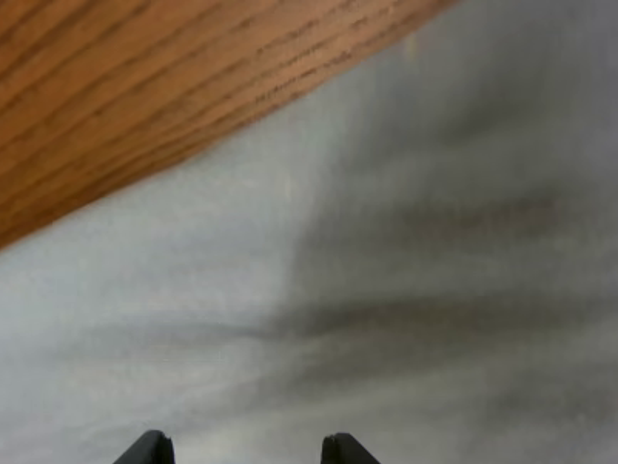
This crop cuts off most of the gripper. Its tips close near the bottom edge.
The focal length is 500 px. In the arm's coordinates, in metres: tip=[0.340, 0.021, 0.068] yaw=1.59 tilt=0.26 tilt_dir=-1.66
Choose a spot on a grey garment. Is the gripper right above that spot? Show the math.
Grey garment: at (426, 275)
Where the gripper would land: (307, 295)
Error right in the picture: about 0.035 m
Error up in the picture: about 0.011 m
Picture right, in the arm's axes = (cos(yaw), sin(yaw)) = (cos(1.59), sin(1.59)) = (-0.019, 1.000)
Picture up, in the arm's axes = (-sin(yaw), cos(yaw)) = (-1.000, -0.019)
Move = error right * picture right + error up * picture up = 0.035 * (-0.019, 1.000) + 0.011 * (-1.000, -0.019) = (-0.012, 0.035) m
Target = tip + move = (0.340, 0.021) + (-0.012, 0.035) = (0.328, 0.056) m
Distance to move = sqrt((-0.012)^2 + 0.035^2) = 0.037 m
Lined up (within 0.02 m)? 0.037 >= 0.02, so no
